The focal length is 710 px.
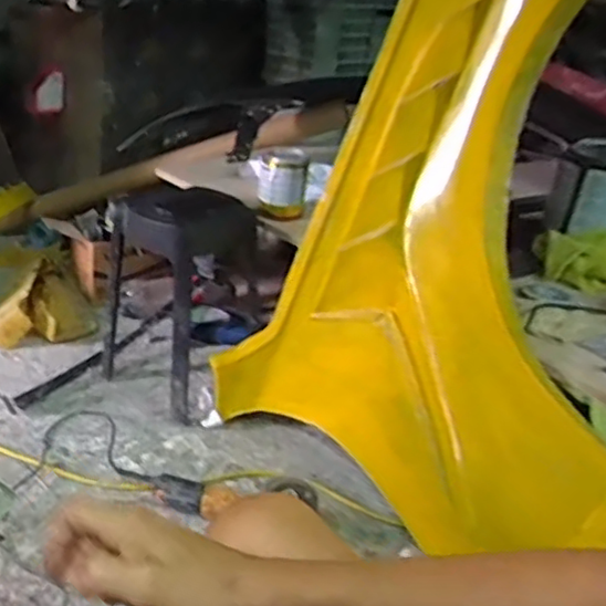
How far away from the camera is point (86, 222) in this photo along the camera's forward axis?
1.938m

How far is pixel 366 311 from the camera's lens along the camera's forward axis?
4.457 ft

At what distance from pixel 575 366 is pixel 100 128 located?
148.4 cm

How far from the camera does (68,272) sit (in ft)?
6.435

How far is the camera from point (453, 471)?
1.184m

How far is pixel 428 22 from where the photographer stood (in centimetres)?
125.4

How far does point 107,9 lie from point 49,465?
1.327 m

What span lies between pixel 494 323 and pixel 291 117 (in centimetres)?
95.0

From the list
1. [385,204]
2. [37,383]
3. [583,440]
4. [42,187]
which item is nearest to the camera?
[583,440]

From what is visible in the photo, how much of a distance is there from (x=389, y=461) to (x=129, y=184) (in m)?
1.008

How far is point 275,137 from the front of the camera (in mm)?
1980

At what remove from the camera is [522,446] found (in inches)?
42.16

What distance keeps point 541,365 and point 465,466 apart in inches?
7.63

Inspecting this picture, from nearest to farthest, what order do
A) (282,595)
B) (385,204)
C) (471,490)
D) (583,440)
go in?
(282,595) < (583,440) < (471,490) < (385,204)

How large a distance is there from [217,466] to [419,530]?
0.396 metres

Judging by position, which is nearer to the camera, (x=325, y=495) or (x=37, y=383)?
(x=325, y=495)

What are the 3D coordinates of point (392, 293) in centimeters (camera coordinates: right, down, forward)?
(15.3, -1.9, 133.5)

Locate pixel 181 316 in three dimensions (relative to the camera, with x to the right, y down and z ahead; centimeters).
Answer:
(-24.4, 2.7, 139.6)

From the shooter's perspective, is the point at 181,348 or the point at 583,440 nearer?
the point at 583,440

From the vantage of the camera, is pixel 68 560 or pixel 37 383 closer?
pixel 68 560

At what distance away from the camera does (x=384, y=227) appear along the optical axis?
4.341 ft

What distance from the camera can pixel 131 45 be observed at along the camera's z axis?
2032mm

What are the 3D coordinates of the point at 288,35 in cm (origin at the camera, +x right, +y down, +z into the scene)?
(-5.6, -86.8, 230.7)
